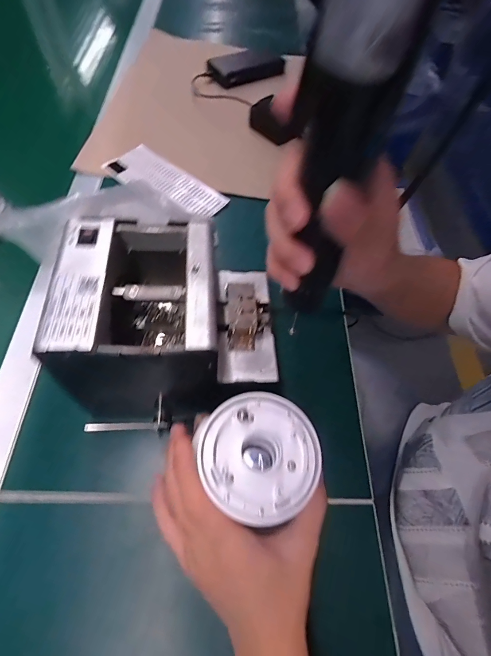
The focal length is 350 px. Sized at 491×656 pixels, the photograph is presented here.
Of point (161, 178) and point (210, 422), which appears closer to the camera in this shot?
point (210, 422)

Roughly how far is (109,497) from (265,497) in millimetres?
183

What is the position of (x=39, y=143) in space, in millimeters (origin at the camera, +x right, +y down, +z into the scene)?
(-1023, -915, 1726)

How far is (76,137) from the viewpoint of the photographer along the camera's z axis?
5.799ft

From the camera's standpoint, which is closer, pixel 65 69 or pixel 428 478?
pixel 428 478

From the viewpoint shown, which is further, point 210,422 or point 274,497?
point 210,422

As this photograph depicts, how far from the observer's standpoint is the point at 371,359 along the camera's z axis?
0.56m

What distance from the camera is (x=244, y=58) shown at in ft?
2.40

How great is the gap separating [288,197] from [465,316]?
0.898ft

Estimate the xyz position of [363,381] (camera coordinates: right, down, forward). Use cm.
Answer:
(18.6, 8.4, 54.9)

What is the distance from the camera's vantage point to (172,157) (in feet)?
3.35

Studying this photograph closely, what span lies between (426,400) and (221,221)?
0.43 meters

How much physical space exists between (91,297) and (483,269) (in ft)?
1.20

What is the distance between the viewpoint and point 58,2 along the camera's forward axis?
1.24 m

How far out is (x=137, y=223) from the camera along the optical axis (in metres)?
0.30

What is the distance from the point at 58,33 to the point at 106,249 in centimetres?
162.2

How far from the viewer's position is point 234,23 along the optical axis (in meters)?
0.91

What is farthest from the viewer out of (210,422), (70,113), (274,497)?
(70,113)

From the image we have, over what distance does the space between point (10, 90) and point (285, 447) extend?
6.438ft

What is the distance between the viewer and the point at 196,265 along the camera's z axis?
276 millimetres

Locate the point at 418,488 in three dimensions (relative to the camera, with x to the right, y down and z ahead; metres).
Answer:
(0.190, 0.176, 0.382)

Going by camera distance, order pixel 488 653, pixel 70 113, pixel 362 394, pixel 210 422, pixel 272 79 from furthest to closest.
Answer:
pixel 70 113, pixel 272 79, pixel 362 394, pixel 488 653, pixel 210 422

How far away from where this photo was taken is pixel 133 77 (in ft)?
2.76
